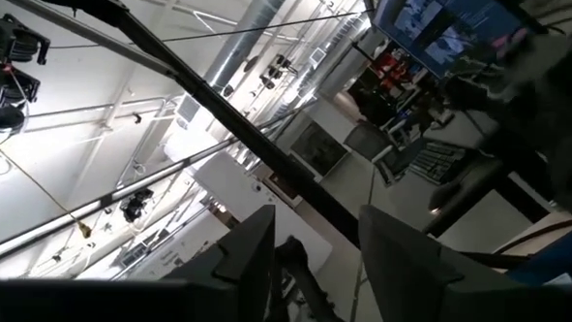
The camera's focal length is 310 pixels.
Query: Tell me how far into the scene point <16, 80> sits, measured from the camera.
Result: 1.88m
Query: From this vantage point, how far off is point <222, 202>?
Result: 4.23m
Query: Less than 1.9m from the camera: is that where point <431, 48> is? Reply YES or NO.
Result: YES
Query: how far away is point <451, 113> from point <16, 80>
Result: 2.40m
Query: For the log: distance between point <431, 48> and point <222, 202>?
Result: 3.52m
